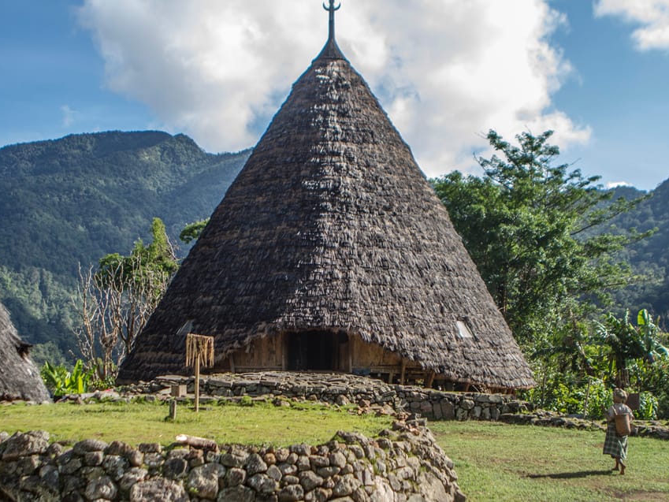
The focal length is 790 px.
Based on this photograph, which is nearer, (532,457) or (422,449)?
(422,449)

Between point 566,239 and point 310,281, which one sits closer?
point 310,281

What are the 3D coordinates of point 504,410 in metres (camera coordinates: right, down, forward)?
(2.85, 2.67, 13.17)

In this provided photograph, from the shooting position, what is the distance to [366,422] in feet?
28.4

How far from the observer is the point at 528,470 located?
880 centimetres

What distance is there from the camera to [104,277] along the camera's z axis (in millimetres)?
29359

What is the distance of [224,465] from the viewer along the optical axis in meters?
6.26

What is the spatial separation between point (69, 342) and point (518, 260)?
2724 centimetres

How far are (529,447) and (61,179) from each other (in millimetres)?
59215

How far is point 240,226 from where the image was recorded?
16.3 m

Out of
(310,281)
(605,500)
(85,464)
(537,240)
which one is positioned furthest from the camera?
(537,240)

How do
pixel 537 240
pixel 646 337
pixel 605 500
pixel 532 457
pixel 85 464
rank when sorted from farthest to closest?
pixel 537 240
pixel 646 337
pixel 532 457
pixel 605 500
pixel 85 464

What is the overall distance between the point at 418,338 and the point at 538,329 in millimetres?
11475

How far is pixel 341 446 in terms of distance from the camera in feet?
21.6

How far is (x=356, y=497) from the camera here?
20.8ft

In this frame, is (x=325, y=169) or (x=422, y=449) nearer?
(x=422, y=449)

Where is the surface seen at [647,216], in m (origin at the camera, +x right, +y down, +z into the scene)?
(19.29, -2.14, 48.29)

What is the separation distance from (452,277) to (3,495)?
10776 millimetres

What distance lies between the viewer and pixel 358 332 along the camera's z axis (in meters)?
13.9

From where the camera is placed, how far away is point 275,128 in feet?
59.0

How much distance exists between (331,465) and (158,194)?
62.6 meters

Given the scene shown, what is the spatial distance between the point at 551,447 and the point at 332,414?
3.23 meters

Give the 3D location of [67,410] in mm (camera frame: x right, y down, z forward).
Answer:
(-3077, 1834, 9156)
